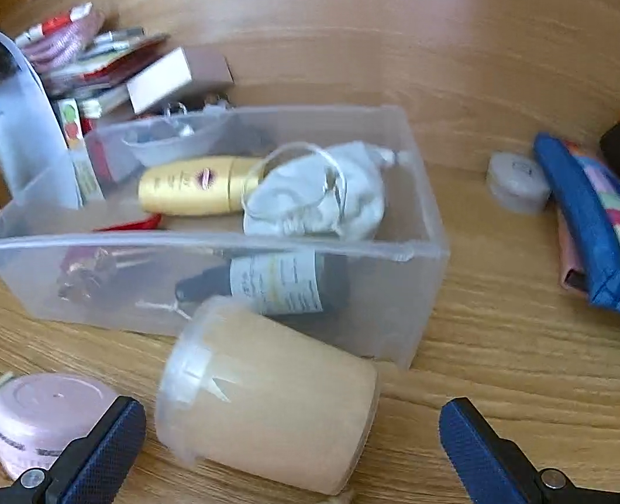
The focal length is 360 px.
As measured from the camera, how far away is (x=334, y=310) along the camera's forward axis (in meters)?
0.15

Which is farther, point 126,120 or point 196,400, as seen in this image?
point 126,120

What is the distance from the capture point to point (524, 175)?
0.28 meters

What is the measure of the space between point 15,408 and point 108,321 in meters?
0.10

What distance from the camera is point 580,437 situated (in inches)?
5.14

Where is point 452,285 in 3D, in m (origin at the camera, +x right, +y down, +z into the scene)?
(0.090, 0.019, 0.215)

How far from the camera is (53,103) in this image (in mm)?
255

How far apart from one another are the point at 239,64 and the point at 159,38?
0.296 ft

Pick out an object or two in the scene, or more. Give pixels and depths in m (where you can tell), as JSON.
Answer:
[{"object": "lidded cup", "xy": [267, 393], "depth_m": 0.101}, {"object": "blue pouch", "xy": [613, 240]}, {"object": "pink case", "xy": [45, 416], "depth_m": 0.095}, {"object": "bin", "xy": [414, 264], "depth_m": 0.125}]

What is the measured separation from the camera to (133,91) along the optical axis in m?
0.28

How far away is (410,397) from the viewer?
0.16 meters

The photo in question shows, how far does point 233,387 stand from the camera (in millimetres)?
100

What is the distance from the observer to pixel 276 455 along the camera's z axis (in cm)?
9.8

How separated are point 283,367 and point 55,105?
1.064ft

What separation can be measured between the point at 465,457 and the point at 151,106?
0.34 metres

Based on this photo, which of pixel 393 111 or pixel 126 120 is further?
pixel 126 120

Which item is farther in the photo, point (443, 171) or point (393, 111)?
point (443, 171)

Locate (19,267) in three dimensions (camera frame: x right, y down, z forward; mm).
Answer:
(-167, 2, 159)
